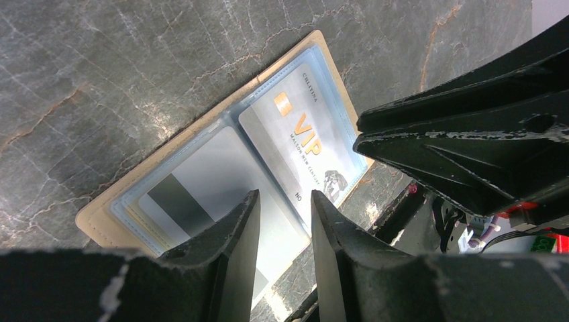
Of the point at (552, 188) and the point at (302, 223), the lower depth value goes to the point at (552, 188).
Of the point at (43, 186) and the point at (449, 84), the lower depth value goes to the point at (43, 186).
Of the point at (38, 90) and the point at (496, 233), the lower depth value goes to the point at (38, 90).
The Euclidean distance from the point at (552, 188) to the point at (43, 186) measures 20.5 centimeters.
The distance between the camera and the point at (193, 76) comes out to 13.5 centimeters.
